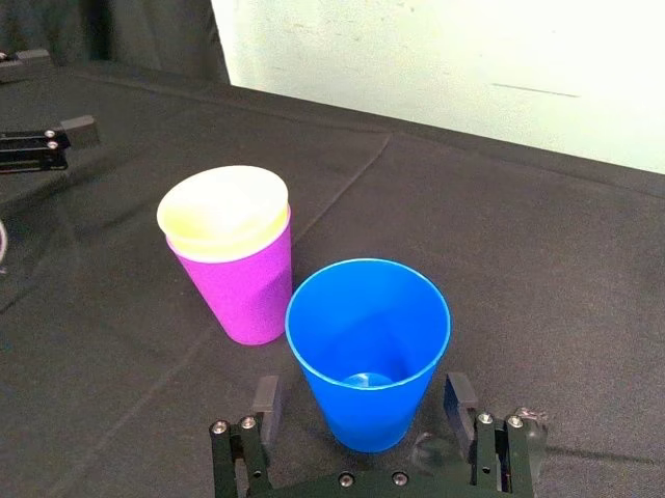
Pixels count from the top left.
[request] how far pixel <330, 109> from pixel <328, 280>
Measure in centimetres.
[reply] about 36.0 centimeters
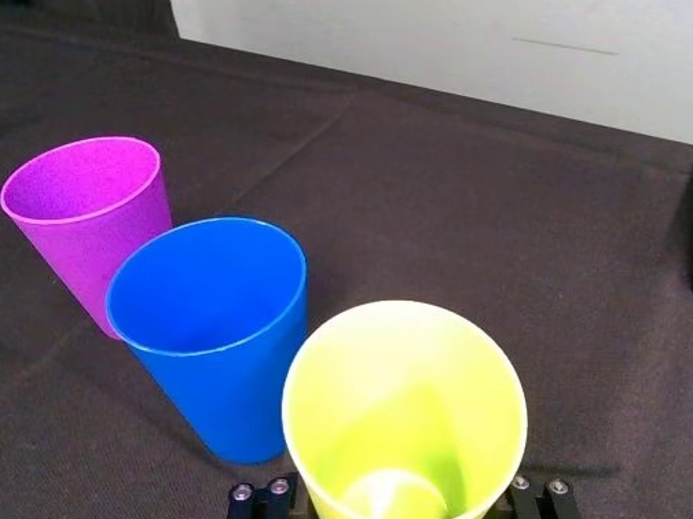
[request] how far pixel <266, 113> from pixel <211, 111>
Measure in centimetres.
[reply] about 4.7 centimeters
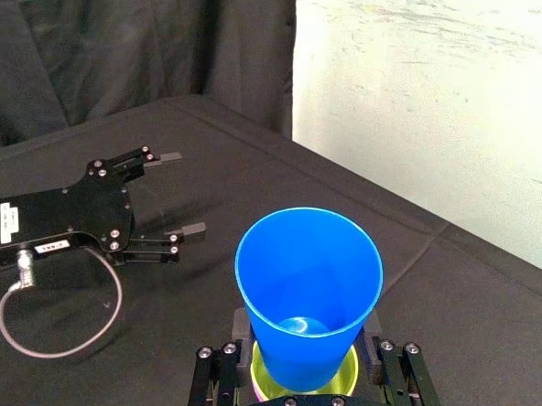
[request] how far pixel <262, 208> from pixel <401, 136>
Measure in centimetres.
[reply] about 43.2 centimeters
